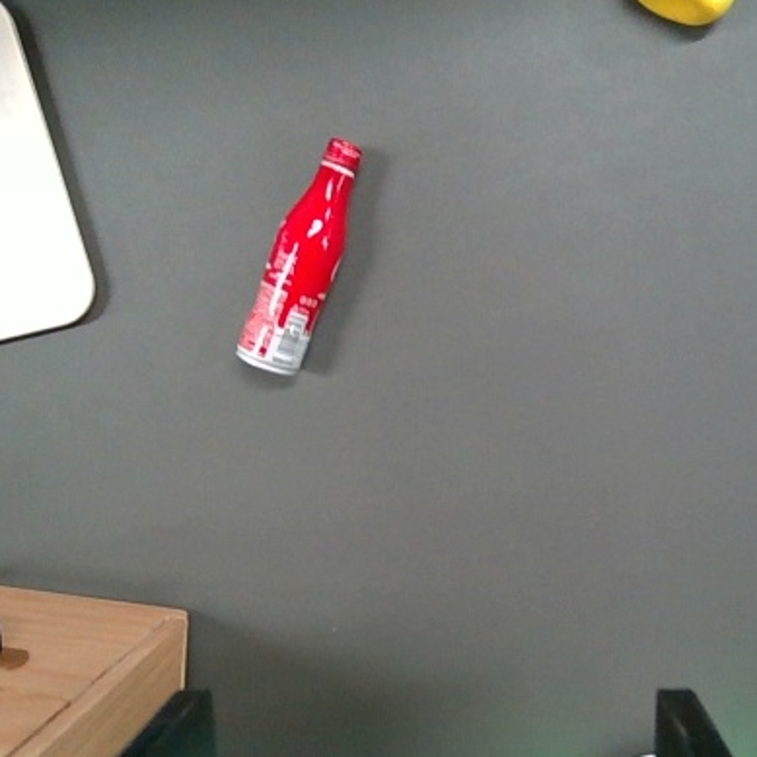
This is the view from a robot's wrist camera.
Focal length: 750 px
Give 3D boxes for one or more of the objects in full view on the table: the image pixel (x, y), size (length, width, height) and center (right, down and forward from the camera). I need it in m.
red bottle: [306, 253]; [0.187, 0.051, 0.046]; [-0.054, -0.096, 0.624] m

